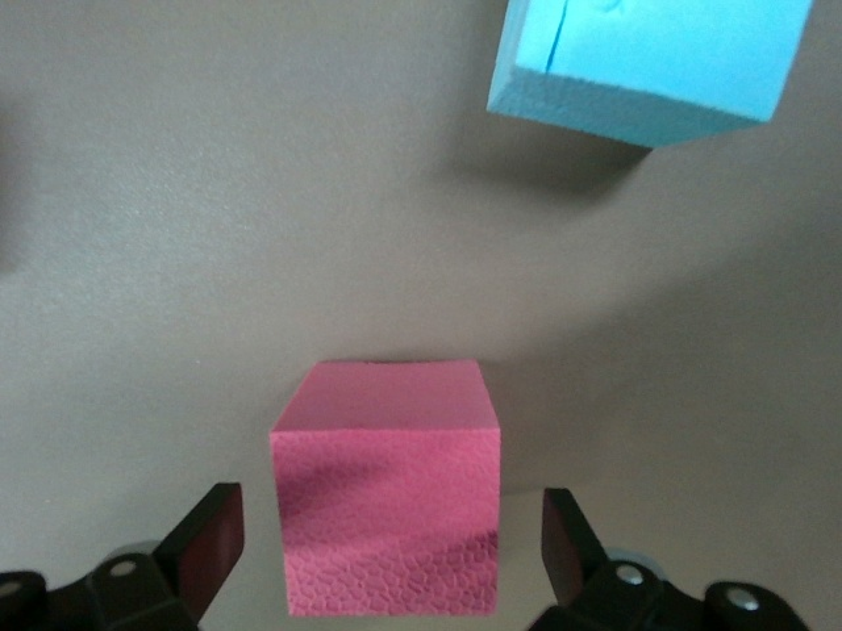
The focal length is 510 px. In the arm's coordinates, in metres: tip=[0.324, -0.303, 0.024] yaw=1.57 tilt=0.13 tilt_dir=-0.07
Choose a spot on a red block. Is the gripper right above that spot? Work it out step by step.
Red block: pixel (387, 487)
Where the gripper would land: (393, 513)
Offset right in the picture ≈ 0.001 m
Offset up in the picture ≈ 0.024 m
Picture right, in the arm's axes = (cos(yaw), sin(yaw)) = (cos(1.57), sin(1.57)) = (0.001, 1.000)
Picture up, in the arm's axes = (-sin(yaw), cos(yaw)) = (-1.000, 0.001)
Move = offset right × picture right + offset up × picture up = 0.001 × (0.001, 1.000) + 0.024 × (-1.000, 0.001) = (-0.024, 0.001) m
New position = tip + move = (0.324, -0.303) + (-0.024, 0.001) = (0.300, -0.302) m
Length of the move = √((-0.024)² + 0.001²) = 0.024 m
Lined up (within 0.02 m)? 0.024 ≥ 0.02, so no
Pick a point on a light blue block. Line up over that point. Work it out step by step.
Light blue block: pixel (651, 67)
Where the gripper would land: (393, 513)
Offset right in the picture ≈ 0.062 m
Offset up in the picture ≈ 0.125 m
Picture right, in the arm's axes = (cos(yaw), sin(yaw)) = (cos(1.57), sin(1.57)) = (0.001, 1.000)
Picture up, in the arm's axes = (-sin(yaw), cos(yaw)) = (-1.000, 0.001)
Move = offset right × picture right + offset up × picture up = 0.062 × (0.001, 1.000) + 0.125 × (-1.000, 0.001) = (-0.125, 0.062) m
New position = tip + move = (0.324, -0.303) + (-0.125, 0.062) = (0.199, -0.241) m
Length of the move = √((-0.125)² + 0.062²) = 0.140 m
Lined up to begin with (within 0.02 m)? 0.140 ≥ 0.02, so no
